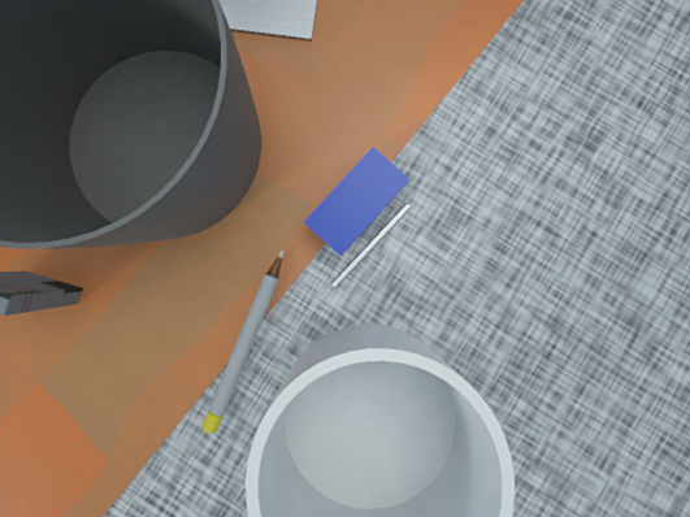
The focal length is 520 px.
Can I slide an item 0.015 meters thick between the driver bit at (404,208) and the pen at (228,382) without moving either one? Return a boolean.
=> True
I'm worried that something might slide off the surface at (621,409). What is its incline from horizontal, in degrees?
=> 0
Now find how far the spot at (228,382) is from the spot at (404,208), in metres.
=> 0.140
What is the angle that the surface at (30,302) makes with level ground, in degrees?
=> 90
